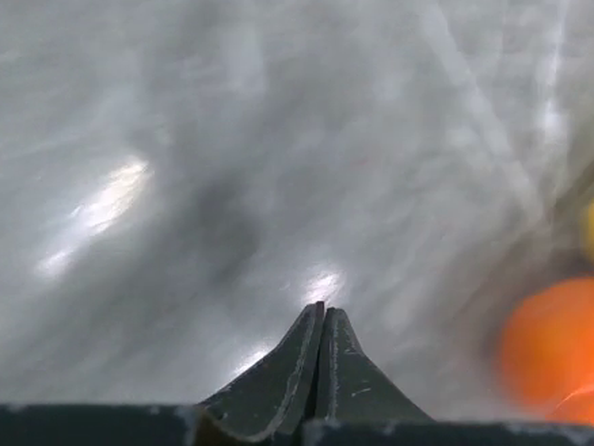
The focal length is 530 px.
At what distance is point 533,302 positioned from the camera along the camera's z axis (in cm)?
21.9

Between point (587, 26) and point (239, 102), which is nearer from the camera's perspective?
point (239, 102)

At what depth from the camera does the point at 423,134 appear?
0.728 feet

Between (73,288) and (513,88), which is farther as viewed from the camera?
(513,88)

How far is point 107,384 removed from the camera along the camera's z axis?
20.9 centimetres

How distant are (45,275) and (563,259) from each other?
0.729ft

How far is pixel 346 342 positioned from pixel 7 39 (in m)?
0.159

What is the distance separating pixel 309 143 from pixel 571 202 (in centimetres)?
12.8

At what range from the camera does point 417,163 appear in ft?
0.730

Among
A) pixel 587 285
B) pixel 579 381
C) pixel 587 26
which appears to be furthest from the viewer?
pixel 587 26

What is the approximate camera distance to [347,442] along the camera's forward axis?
0.031m

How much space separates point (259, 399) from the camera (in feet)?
0.269

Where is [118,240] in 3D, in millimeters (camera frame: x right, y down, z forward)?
(-66, 7, 204)

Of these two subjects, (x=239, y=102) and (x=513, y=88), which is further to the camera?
(x=513, y=88)

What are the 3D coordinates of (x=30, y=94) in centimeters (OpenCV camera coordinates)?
(-9.1, -4.4, 19.4)

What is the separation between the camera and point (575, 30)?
230mm

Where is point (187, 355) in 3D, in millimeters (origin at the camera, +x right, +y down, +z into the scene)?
(-43, 53, 213)

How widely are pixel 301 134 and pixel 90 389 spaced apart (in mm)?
128

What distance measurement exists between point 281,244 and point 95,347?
0.081 m

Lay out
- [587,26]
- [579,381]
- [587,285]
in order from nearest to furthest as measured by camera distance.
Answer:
1. [579,381]
2. [587,285]
3. [587,26]

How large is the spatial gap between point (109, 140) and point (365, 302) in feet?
0.389

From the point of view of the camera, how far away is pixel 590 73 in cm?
23.4

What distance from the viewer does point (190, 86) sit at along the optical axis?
0.665 feet
